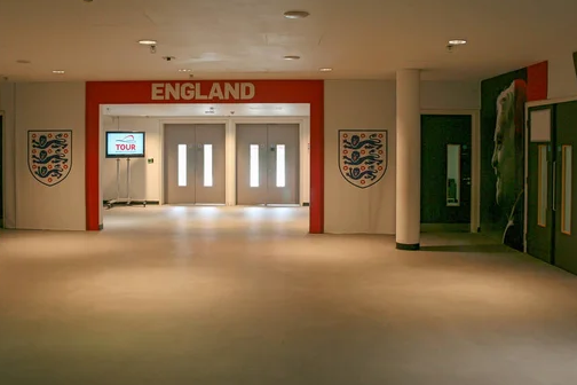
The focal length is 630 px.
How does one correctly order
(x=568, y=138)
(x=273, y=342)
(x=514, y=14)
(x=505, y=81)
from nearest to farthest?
(x=273, y=342)
(x=514, y=14)
(x=568, y=138)
(x=505, y=81)

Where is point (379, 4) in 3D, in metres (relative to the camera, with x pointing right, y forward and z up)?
(0.77, 5.34, 1.60)

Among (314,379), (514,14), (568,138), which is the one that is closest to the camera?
(314,379)

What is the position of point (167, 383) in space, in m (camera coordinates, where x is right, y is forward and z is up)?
(-0.75, 3.90, -1.18)

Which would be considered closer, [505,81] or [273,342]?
[273,342]

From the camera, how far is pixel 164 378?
398 cm

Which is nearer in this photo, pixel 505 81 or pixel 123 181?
pixel 505 81

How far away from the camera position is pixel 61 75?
10185 millimetres

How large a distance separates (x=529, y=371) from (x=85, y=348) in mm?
3076

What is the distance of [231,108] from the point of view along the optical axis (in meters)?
14.3

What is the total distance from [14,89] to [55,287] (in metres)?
6.14

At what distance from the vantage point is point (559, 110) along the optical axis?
25.7ft

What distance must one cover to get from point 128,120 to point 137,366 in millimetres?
13335

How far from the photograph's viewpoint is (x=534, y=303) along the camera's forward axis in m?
6.01

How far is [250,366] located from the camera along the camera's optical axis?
422 centimetres

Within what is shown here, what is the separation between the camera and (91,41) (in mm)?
7116

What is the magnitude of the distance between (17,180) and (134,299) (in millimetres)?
6585

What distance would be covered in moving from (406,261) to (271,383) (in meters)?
4.64

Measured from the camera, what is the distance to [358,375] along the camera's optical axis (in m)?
4.04

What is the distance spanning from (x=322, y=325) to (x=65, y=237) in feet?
21.4

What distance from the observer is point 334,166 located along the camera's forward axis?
1091 cm

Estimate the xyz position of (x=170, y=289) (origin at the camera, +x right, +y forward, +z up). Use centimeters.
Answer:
(-122, 650, -100)
